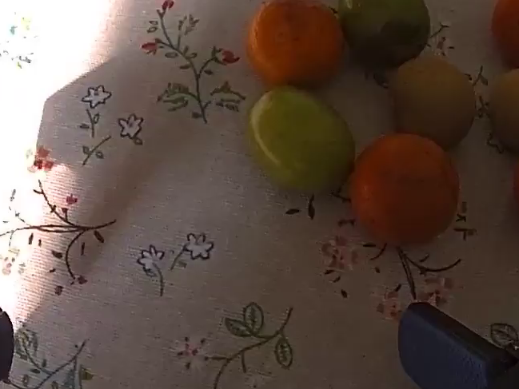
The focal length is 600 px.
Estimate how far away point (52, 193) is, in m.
0.20
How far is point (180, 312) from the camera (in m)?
0.17
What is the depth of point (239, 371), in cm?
16.4
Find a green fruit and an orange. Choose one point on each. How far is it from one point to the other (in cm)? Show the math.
Green fruit: pixel (301, 143), depth ≈ 16.8 cm
Orange: pixel (404, 182), depth ≈ 15.5 cm
Difference in the image plane ≈ 2.8 cm
Depth difference = 16.8 − 15.5 = 1.3 cm
Total distance = √(difference in the image plane² + depth difference²) = √(2.8² + 1.3²) = 3.1 cm
